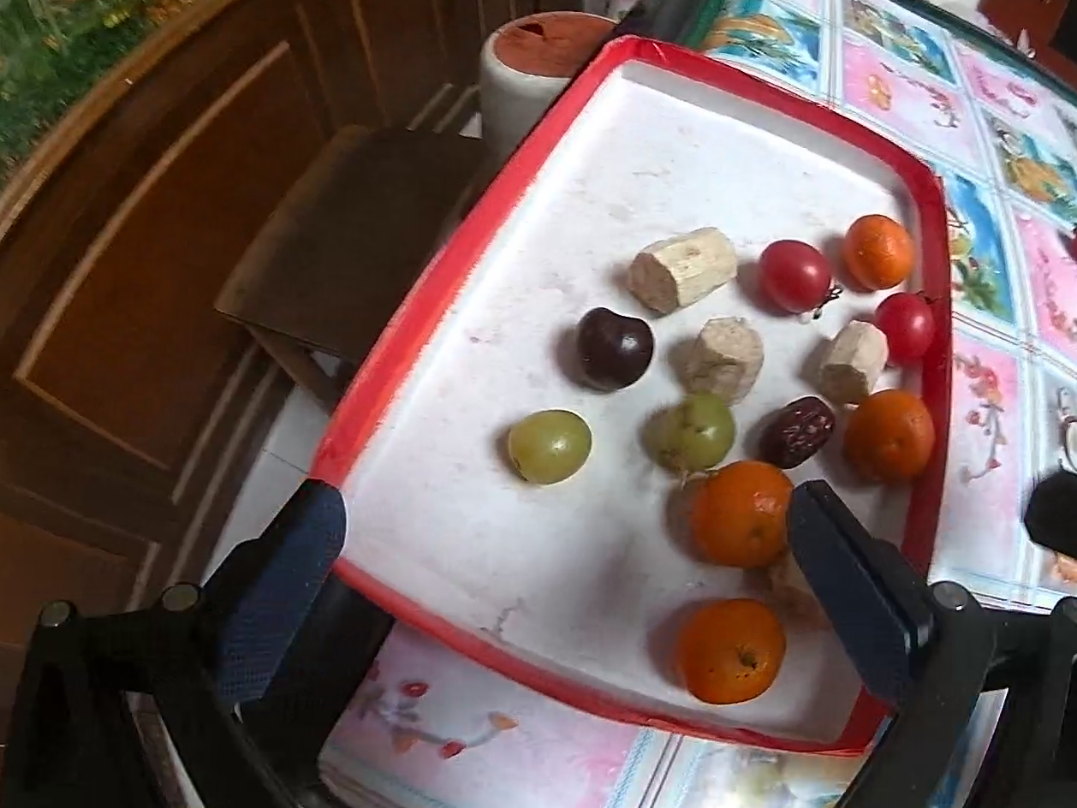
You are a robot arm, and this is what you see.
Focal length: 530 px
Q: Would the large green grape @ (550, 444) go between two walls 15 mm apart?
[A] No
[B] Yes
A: A
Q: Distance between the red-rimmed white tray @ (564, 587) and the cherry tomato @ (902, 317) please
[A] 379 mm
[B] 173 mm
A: B
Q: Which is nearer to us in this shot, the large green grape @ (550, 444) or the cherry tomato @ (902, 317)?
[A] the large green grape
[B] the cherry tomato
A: A
